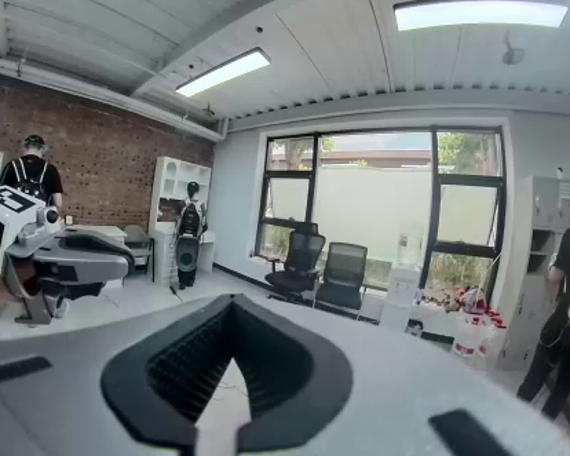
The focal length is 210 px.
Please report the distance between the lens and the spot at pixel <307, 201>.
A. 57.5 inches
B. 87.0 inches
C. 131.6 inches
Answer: C. 131.6 inches
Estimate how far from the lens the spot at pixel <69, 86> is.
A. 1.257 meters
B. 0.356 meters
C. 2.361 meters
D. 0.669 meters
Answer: A. 1.257 meters
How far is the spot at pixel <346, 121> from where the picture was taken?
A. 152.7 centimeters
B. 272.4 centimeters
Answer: B. 272.4 centimeters
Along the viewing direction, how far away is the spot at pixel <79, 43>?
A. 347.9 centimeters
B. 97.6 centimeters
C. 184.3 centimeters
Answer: B. 97.6 centimeters
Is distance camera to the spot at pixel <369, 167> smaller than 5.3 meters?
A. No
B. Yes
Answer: B. Yes
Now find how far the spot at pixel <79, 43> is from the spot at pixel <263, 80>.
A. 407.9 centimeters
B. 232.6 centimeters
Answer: B. 232.6 centimeters
